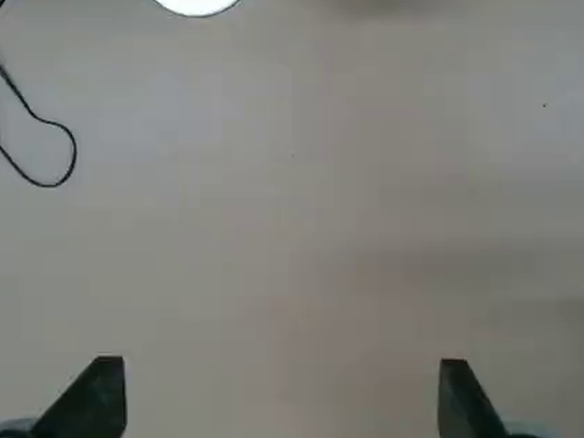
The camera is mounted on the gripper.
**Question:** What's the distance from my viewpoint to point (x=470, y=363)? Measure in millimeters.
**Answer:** Point (x=470, y=363) sits about 657 mm away.

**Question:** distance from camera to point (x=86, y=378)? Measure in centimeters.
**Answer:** 13.0 cm or so.

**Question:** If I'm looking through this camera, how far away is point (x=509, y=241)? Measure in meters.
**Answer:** Looks like 0.635 m.

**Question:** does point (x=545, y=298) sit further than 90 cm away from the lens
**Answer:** nope

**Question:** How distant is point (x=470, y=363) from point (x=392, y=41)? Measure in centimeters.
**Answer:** roughly 39.8 cm

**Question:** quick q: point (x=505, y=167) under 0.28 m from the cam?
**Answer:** nope

